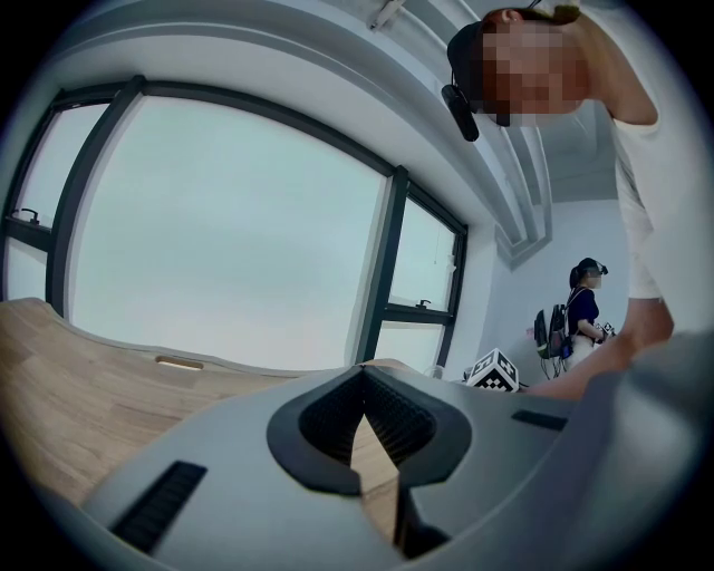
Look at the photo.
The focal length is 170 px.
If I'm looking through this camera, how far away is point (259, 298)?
26.5 inches
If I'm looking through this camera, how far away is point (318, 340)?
32.8 inches
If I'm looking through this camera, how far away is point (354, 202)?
34.9 inches
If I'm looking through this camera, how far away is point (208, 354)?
21.8 inches
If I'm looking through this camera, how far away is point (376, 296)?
34.7 inches
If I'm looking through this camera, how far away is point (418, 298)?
47.2 inches
